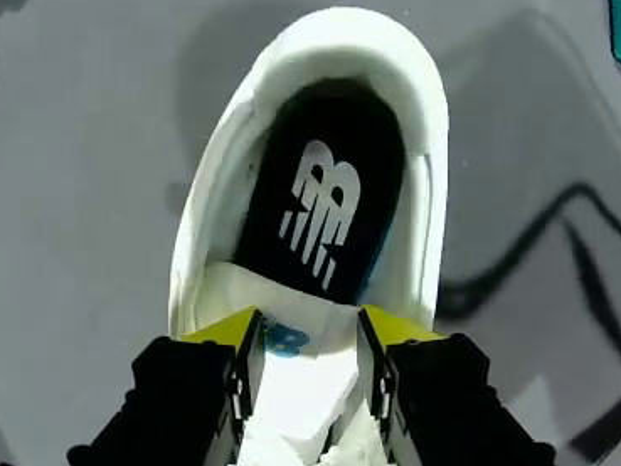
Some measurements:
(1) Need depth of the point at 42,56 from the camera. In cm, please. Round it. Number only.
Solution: 17
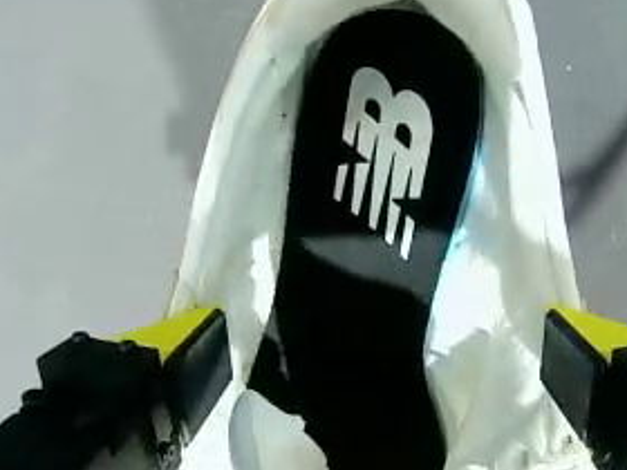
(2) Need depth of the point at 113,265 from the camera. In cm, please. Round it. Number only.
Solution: 22
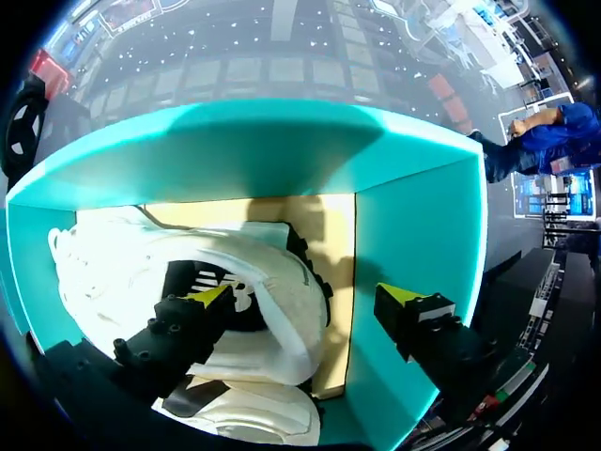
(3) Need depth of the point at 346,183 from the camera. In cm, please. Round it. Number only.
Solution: 13
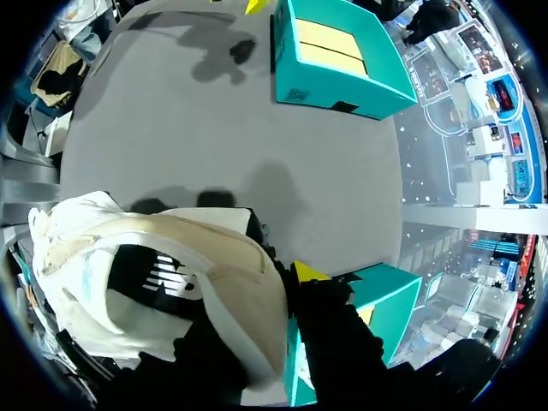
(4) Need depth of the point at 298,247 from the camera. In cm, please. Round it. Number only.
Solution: 36
